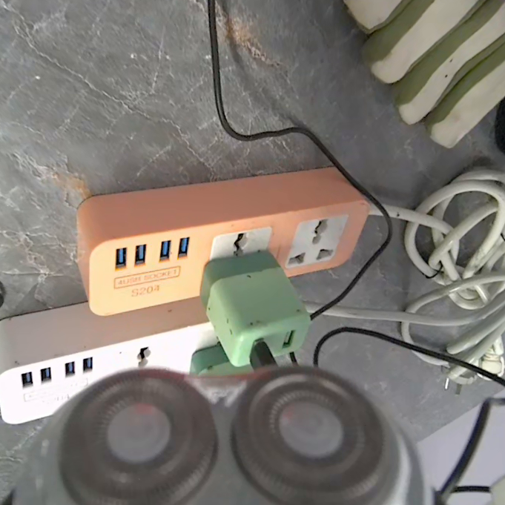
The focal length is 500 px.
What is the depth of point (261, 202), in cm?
26.2
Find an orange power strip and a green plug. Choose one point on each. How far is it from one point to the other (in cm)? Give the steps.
Orange power strip: at (147, 236), depth ~ 23.2 cm
Green plug: at (256, 310), depth ~ 23.6 cm
Gap across the image ~ 6.0 cm
Depth gap = 23.6 - 23.2 = 0.4 cm
Total distance = sqrt(gap across the image**2 + depth gap**2) = sqrt(6.0**2 + 0.4**2) = 6.0 cm
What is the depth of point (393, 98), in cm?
27.1
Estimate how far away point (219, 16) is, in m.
0.215
